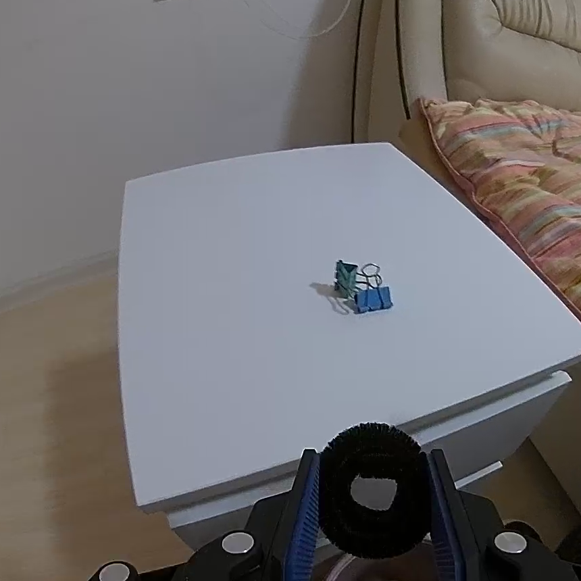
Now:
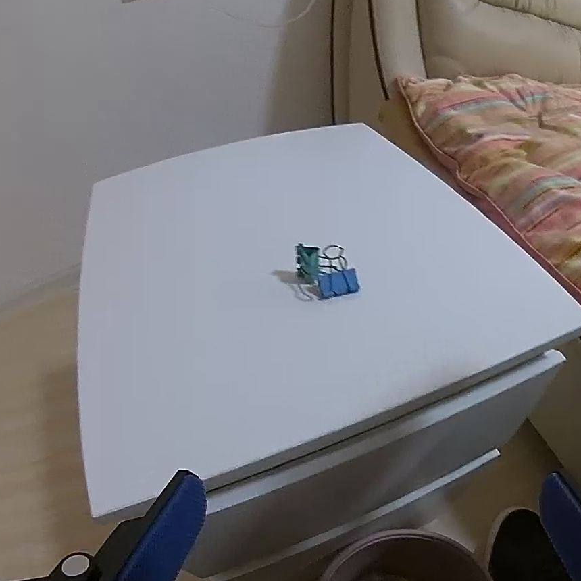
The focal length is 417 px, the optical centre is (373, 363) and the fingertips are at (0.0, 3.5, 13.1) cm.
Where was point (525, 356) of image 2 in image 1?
[535, 376]
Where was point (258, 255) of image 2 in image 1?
[295, 267]
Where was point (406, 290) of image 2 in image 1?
[434, 310]
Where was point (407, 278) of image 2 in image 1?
[435, 298]
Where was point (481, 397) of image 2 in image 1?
[492, 412]
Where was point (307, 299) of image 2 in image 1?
[343, 312]
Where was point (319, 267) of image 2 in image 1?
[356, 284]
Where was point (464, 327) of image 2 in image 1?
[485, 348]
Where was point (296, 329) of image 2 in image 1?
[333, 342]
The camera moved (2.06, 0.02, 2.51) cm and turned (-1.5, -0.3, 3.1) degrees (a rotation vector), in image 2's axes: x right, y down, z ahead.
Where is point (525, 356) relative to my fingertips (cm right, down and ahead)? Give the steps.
In image 1: (535, 376)
Lens distortion: too large to triangulate
Depth: about 26.3 cm
Right of the camera: about 10.1 cm
Down from the camera: about -0.4 cm
From the fingertips = (right, down, depth) - fingertips = (10.1, -0.4, 26.3) - (0.0, 3.5, 13.1) = (10.1, -3.9, 13.2) cm
Between the fingers? no
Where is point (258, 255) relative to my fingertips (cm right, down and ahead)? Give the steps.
In image 1: (295, 267)
Lens distortion: too large to triangulate
Depth: about 29.2 cm
Right of the camera: about -8.5 cm
Down from the camera: about -8.0 cm
From the fingertips = (right, down, depth) - fingertips = (-8.5, -8.0, 29.2) - (0.0, 3.5, 13.1) = (-8.5, -11.5, 16.1) cm
Between the fingers? no
